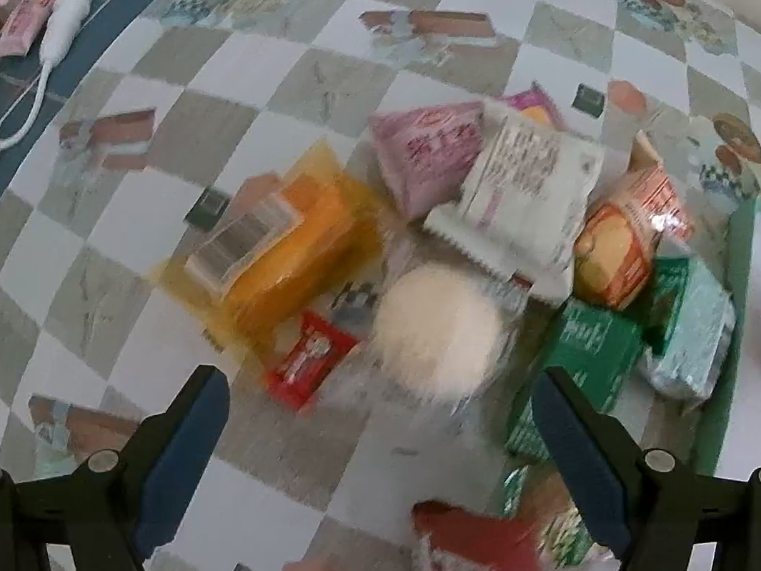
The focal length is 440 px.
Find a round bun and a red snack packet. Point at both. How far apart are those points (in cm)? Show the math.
Round bun: pixel (436, 329), depth ≈ 16.5 cm
Red snack packet: pixel (480, 567), depth ≈ 11.1 cm
Gap in the image plane ≈ 7.2 cm
Depth gap = 16.5 - 11.1 = 5.4 cm
Total distance = √(gap in the image plane² + depth gap²) = √(7.2² + 5.4²) = 9.0 cm
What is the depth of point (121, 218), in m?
0.233
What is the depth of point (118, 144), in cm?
25.4
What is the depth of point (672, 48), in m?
0.270
